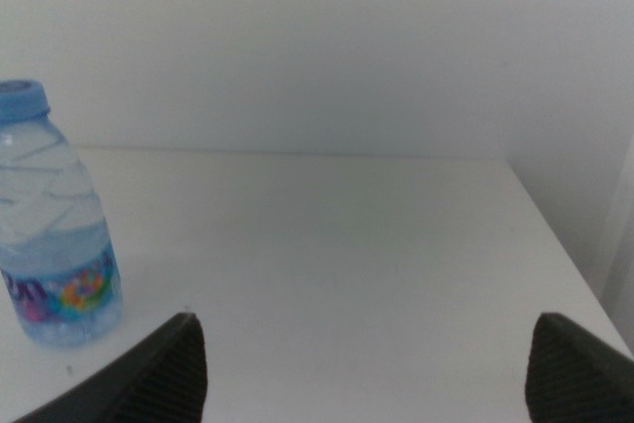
- Please say if the bottle is on the left or right of the tool.
[a] right [b] left
- [b]
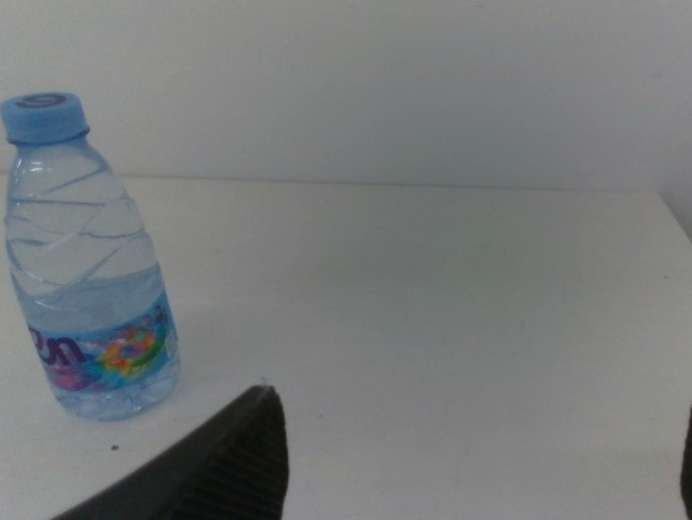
- Please say if the bottle is on the left or right of the tool.
[a] right [b] left
- [b]
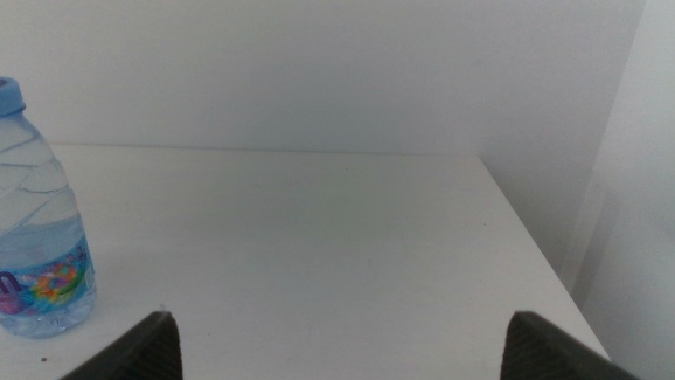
- Please say if the bottle is on the left or right of the tool.
[a] right [b] left
- [b]
